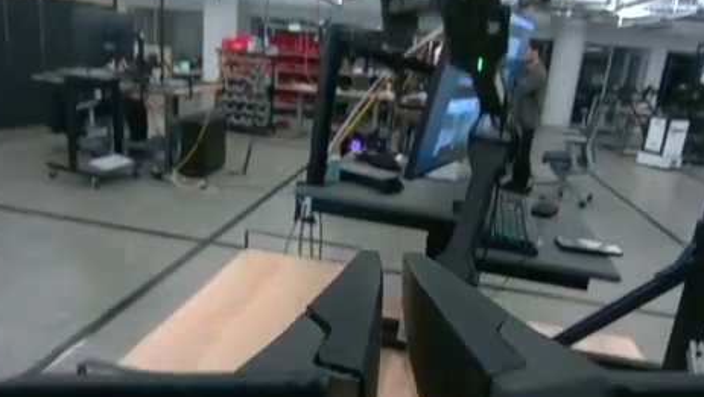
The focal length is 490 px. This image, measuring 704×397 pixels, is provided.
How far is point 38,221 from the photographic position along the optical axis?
3147 mm

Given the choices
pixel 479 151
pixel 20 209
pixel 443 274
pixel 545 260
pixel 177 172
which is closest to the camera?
pixel 443 274

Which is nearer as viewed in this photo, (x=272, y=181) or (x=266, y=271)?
(x=266, y=271)

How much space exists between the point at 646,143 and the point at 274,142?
3833mm

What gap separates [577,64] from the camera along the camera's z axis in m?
4.56

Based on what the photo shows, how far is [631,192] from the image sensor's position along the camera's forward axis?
4.36 m

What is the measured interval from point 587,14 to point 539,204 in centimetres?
381.4

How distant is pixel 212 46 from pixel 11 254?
302.0 cm

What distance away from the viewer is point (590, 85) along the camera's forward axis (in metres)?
4.73

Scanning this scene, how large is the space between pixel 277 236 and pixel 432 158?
228.0 cm

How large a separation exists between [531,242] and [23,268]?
8.544 feet

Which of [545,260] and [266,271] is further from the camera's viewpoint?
[545,260]

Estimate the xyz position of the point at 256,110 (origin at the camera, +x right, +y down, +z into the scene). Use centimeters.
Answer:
(-98.5, -90.8, 503.7)

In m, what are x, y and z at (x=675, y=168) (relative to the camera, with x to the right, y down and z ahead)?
(3.336, -0.315, 5.054)

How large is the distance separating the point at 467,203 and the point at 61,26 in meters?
5.17

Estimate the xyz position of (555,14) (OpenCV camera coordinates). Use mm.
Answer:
(1865, -1686, 4460)

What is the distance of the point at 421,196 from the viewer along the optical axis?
125.5 centimetres

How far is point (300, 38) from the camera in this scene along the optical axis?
16.526ft

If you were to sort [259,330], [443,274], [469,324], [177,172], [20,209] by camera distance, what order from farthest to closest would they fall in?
[177,172], [20,209], [259,330], [443,274], [469,324]

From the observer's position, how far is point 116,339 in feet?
6.85

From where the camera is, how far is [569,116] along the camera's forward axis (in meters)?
4.73

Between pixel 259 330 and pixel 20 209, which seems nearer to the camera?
pixel 259 330

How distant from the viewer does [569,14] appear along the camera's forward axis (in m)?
4.45
